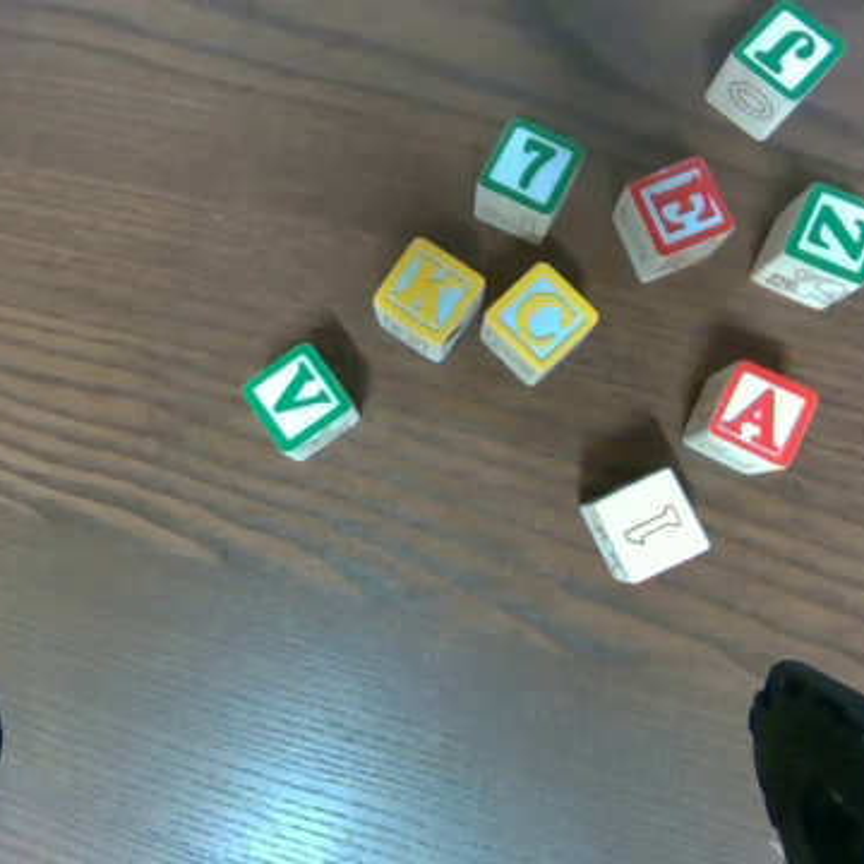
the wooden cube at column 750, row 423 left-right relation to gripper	Right.
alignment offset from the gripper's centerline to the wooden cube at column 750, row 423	Right 13.0 cm, then down 4.1 cm.
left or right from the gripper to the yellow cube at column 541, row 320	Right.
